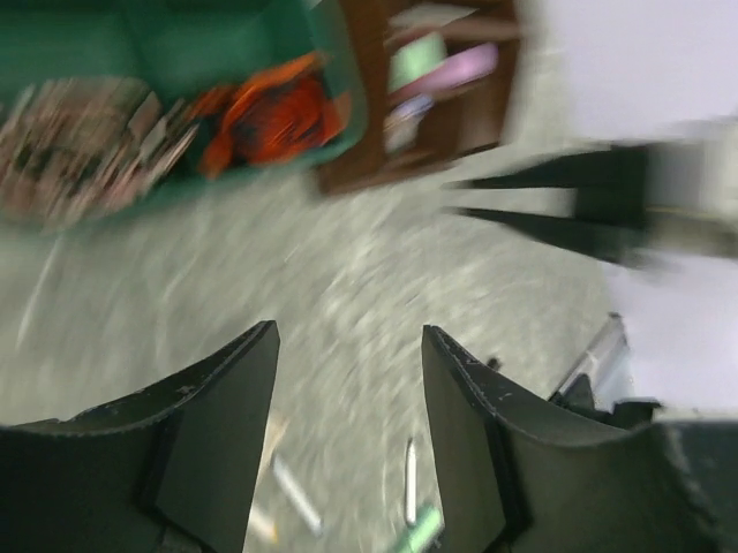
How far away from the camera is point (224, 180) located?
0.892 ft

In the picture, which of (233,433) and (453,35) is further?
(453,35)

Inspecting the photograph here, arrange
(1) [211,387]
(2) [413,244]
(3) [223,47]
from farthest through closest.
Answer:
1. (2) [413,244]
2. (3) [223,47]
3. (1) [211,387]

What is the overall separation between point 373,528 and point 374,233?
28.9 centimetres

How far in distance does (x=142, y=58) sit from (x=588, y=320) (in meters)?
0.744

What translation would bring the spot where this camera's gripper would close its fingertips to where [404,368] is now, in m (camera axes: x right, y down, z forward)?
(0.044, 0.075, 0.322)

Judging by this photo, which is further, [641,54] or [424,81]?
[641,54]

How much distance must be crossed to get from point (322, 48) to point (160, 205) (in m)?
0.160

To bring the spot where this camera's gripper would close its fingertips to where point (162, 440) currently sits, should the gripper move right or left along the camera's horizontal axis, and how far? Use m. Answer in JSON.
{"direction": "left", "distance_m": 0.025}

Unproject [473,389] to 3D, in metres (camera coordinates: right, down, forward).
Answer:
(0.021, 0.022, 0.089)

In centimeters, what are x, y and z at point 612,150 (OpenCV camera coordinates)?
(13.5, -7.1, 24.6)

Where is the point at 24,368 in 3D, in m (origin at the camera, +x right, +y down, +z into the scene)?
(-0.202, 0.052, 0.263)

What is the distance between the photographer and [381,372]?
1.477 ft

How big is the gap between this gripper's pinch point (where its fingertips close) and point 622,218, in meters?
0.188

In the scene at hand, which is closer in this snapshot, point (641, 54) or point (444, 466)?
point (444, 466)

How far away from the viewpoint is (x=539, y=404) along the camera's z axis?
82mm

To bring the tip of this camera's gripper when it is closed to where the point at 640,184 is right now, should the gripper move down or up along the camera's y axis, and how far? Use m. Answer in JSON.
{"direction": "up", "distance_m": 0.068}

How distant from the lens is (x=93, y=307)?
0.288 metres

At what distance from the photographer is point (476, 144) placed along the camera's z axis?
1.387 feet

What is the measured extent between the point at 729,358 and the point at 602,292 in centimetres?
22.6

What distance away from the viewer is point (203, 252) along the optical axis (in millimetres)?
337

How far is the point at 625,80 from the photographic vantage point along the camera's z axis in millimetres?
700

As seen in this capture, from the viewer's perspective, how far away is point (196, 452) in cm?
8.1

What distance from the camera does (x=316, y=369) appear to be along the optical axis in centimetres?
39.9

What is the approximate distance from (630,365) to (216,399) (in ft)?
3.200

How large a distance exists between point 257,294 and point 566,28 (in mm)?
695

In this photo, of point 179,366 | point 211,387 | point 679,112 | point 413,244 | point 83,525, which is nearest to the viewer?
point 83,525
